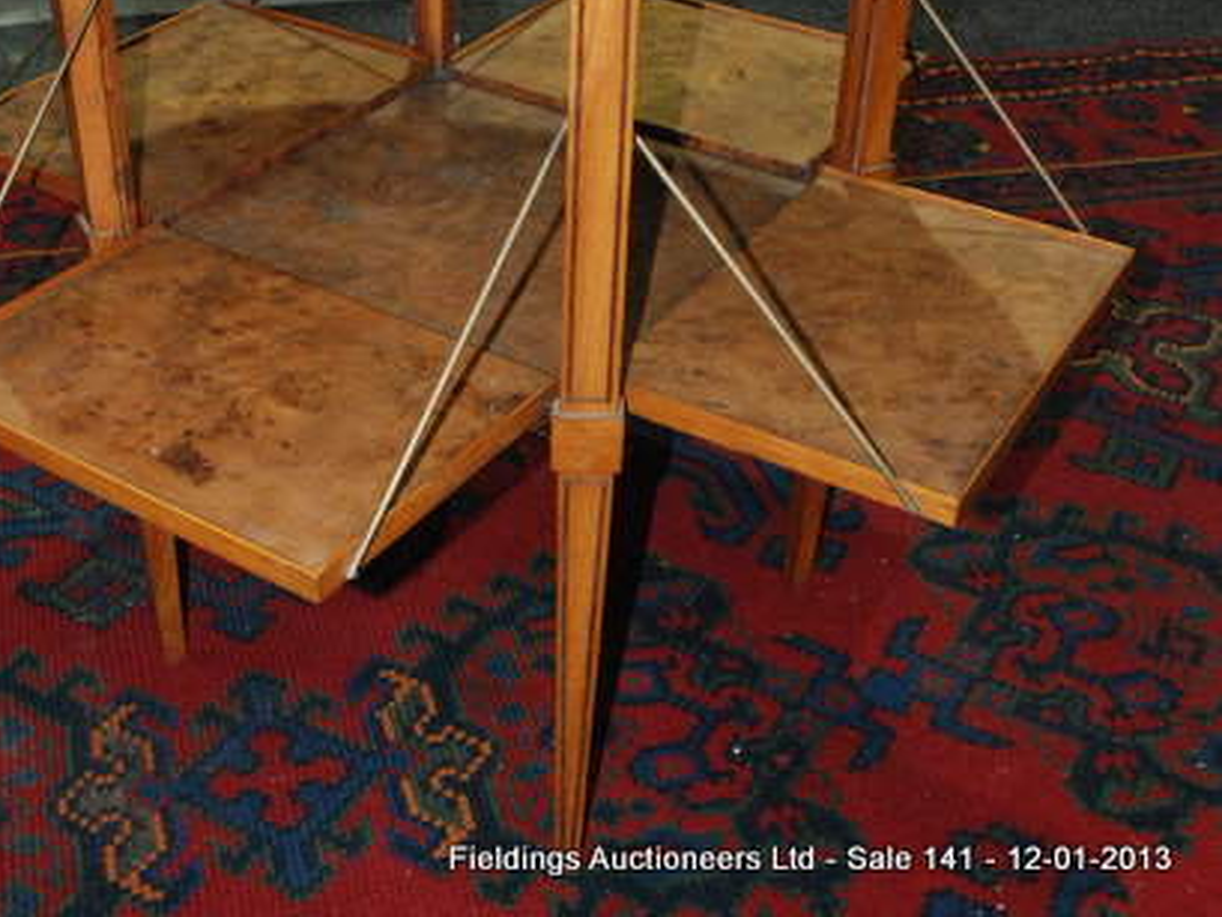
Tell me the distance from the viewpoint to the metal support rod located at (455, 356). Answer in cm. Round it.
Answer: Somewhere near 159 cm.
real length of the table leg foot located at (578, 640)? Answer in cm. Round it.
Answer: Somewhere around 23 cm.
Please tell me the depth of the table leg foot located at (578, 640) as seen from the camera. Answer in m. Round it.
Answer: That's 1.64 m.
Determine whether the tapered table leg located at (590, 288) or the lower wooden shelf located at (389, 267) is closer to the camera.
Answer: I'd say the tapered table leg.
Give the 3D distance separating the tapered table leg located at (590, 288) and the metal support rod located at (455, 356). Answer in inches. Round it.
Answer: Looks like 4 in.
